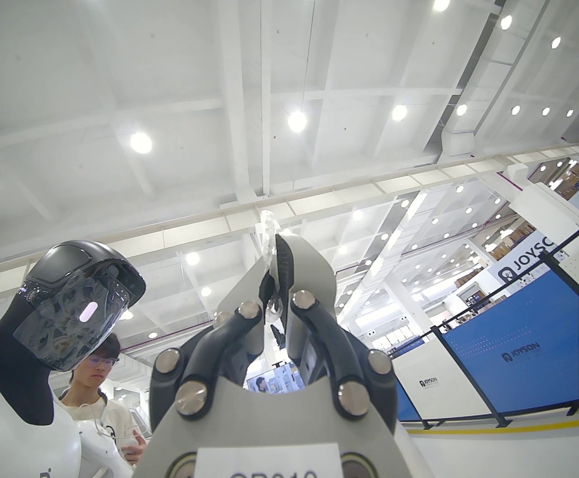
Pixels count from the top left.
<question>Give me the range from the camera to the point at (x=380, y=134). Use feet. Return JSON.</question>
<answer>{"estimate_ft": 15}</answer>
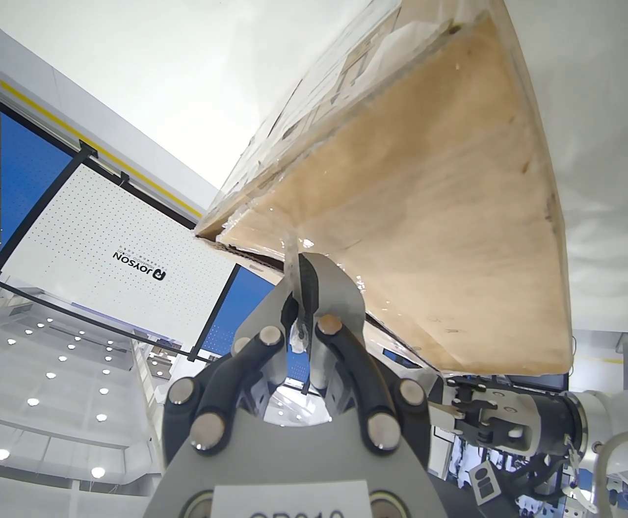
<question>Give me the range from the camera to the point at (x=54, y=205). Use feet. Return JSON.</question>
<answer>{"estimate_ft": 5}</answer>
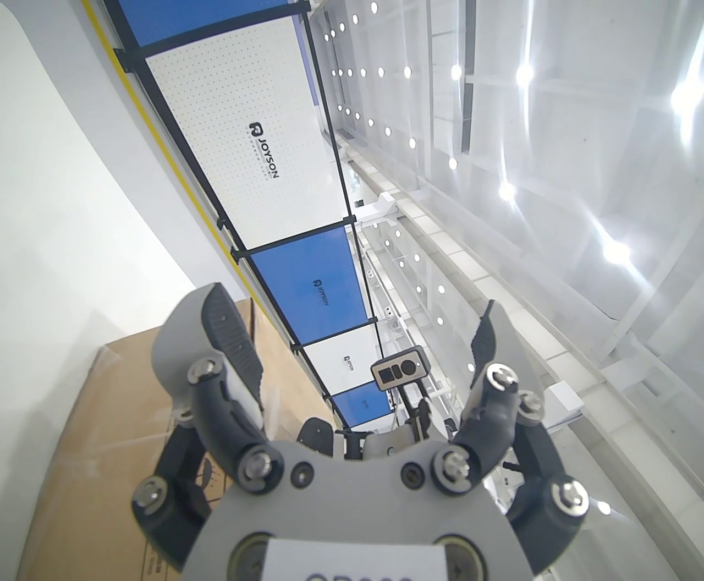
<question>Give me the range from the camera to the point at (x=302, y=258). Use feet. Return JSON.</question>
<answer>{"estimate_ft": 8}</answer>
